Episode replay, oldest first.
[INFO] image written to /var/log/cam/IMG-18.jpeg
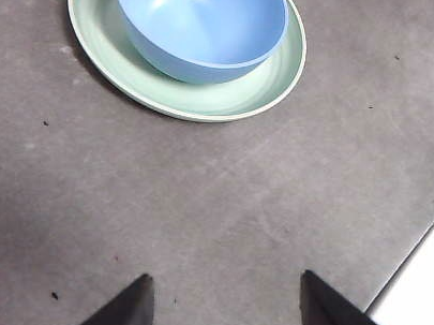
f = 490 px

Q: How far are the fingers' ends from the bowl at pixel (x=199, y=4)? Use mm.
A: ~361 millimeters
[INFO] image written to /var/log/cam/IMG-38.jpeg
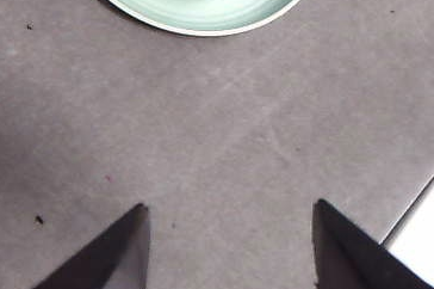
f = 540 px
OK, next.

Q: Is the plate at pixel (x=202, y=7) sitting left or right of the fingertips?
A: left
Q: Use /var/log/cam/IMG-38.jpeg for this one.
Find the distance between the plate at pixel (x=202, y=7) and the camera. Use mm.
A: ~388 millimeters
